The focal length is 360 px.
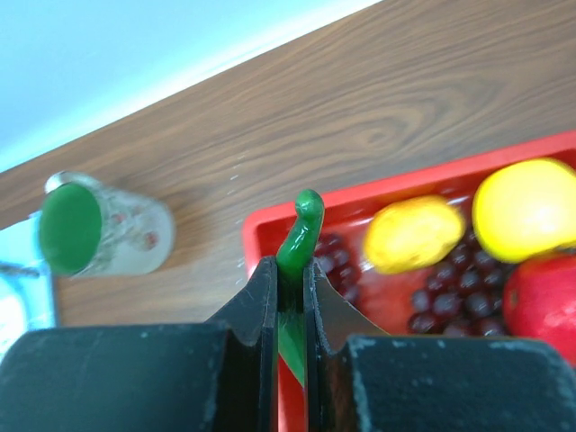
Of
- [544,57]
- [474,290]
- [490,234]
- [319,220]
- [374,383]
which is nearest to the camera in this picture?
[374,383]

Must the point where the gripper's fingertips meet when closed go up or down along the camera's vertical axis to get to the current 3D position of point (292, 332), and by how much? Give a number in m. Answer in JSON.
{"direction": "down", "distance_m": 0.023}

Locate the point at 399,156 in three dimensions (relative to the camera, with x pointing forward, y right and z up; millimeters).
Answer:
(370, 109, 69)

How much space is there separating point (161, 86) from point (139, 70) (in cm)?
3.6

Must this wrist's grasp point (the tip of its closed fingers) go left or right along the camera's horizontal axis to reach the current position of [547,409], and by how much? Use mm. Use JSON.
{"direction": "right", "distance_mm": 22}

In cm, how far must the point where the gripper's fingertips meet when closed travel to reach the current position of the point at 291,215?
17.0

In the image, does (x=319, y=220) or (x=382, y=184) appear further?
(x=382, y=184)

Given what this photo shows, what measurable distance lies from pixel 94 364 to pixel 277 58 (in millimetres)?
453

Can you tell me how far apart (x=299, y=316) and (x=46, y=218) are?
37.3 cm

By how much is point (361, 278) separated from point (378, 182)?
11.2 cm

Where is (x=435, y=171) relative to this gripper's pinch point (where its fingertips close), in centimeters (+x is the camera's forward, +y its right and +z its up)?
(13.2, 11.3, 5.8)

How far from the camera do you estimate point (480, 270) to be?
296mm

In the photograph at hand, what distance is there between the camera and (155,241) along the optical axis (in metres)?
0.42

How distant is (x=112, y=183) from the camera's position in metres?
0.50

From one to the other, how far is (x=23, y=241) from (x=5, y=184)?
4.47 inches

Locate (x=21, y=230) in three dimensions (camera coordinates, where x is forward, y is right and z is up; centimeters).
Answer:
(54.7, -42.9, -1.4)

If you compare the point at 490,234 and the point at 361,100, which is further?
the point at 361,100

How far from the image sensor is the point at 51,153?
0.55 meters

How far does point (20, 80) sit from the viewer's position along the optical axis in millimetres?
422

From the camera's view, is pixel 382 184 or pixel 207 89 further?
pixel 207 89

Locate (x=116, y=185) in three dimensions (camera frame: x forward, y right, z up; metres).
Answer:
(0.495, -0.251, 0.050)

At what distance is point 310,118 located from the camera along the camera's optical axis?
16.08 inches

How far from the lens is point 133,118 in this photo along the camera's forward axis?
499 mm

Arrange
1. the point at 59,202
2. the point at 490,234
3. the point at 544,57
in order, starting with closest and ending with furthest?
the point at 490,234, the point at 544,57, the point at 59,202

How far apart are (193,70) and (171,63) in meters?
0.03

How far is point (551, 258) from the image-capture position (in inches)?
9.80

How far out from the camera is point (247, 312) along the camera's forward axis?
86mm
